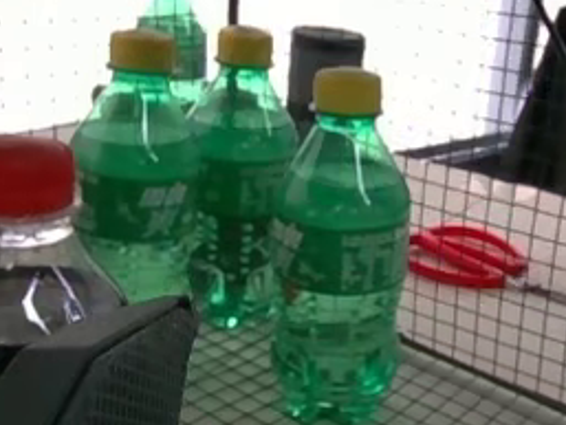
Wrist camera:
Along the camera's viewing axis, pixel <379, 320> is 0.382 m out.
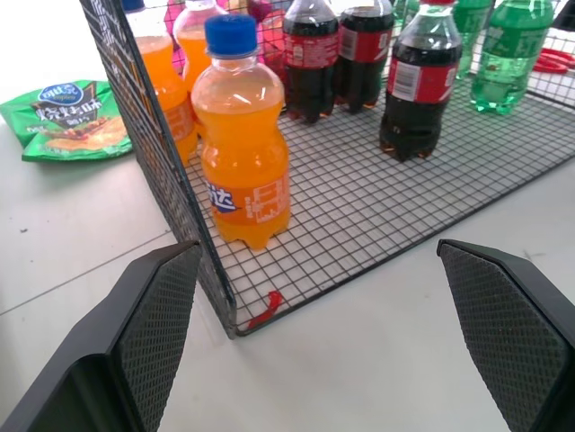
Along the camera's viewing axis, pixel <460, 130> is 0.407 m out.
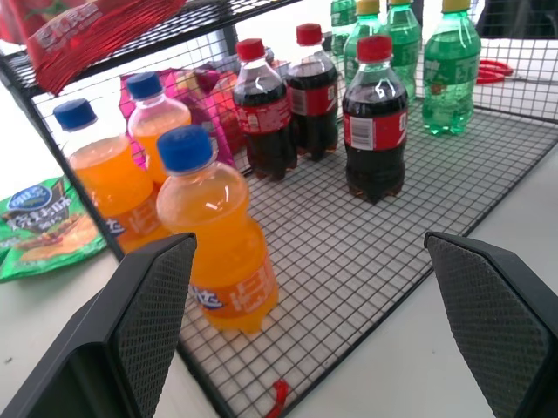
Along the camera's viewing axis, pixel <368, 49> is 0.284 m out.
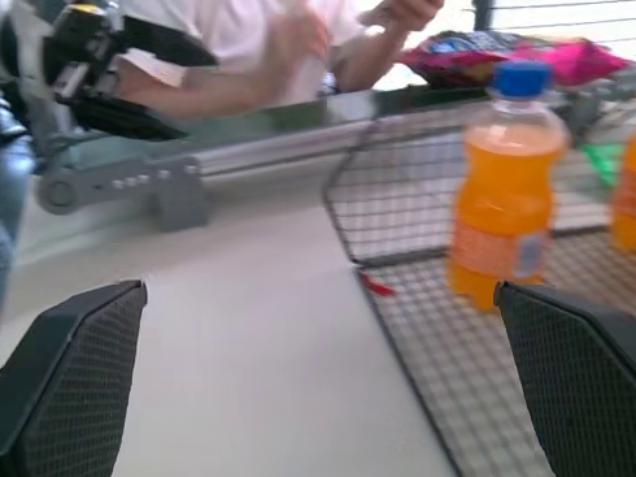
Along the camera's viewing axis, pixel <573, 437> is 0.078 m out.
